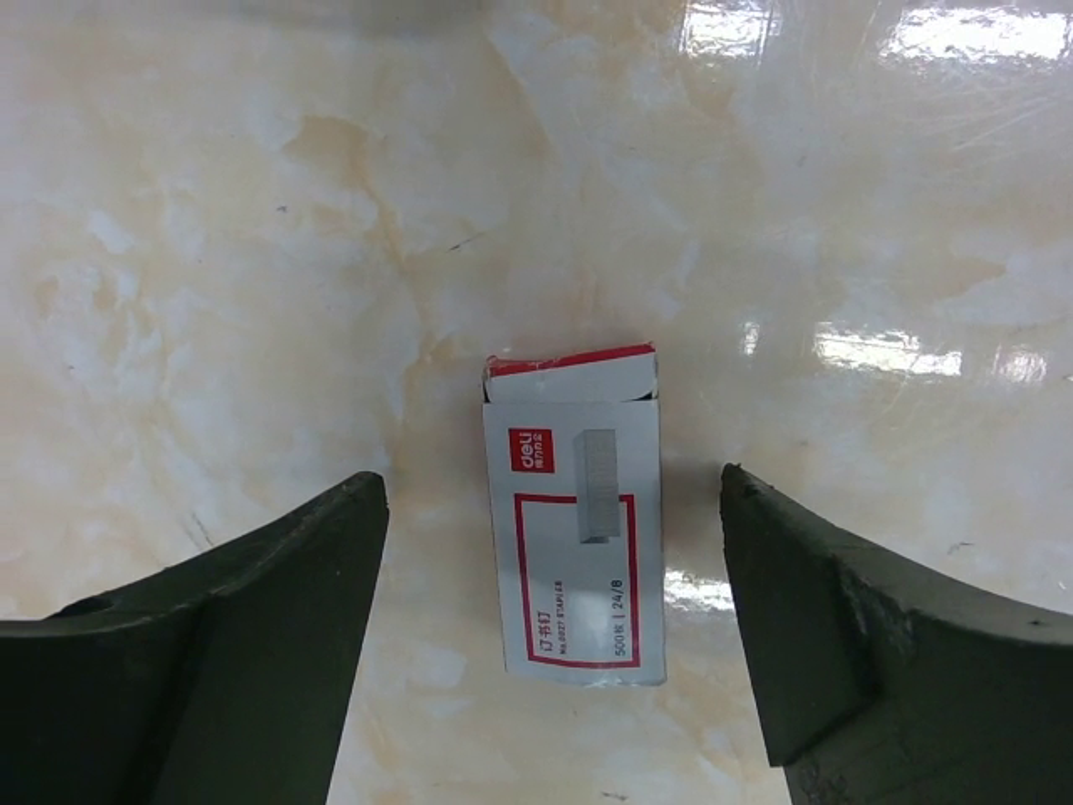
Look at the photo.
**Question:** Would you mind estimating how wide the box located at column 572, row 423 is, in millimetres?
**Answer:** 38

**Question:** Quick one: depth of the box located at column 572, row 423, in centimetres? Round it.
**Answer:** 14

